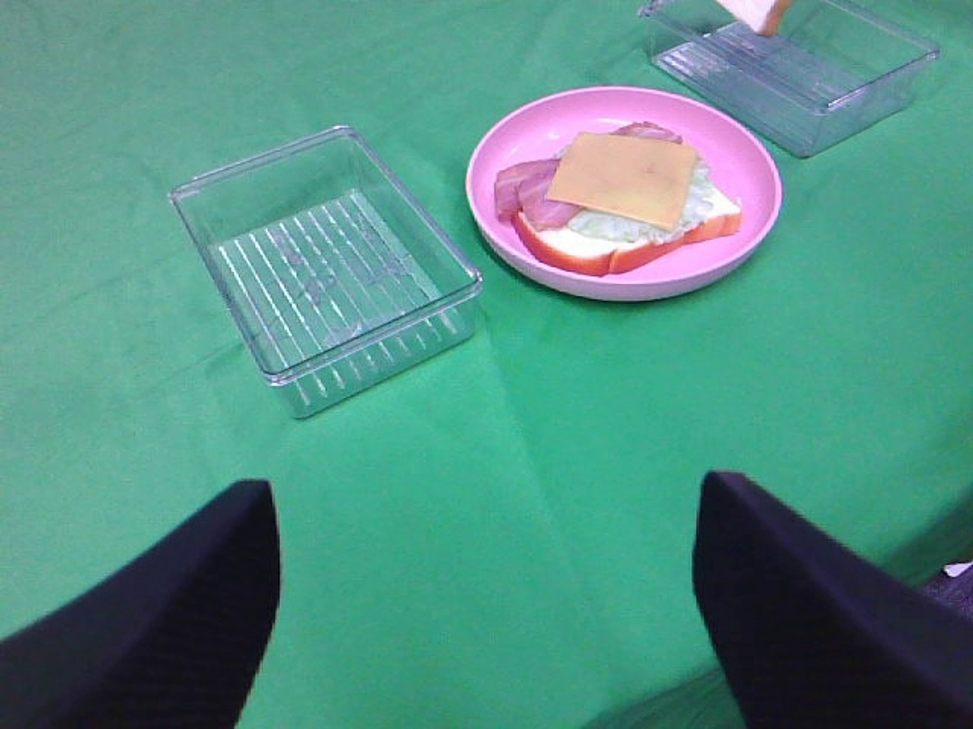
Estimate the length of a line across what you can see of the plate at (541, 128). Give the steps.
True size ~ 20.8 cm
Opposite edges: (467, 193), (782, 193)
Size in the image = 782 - 467 = 315 px
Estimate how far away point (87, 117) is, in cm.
64.4
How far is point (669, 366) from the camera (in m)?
0.444
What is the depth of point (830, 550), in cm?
9.3
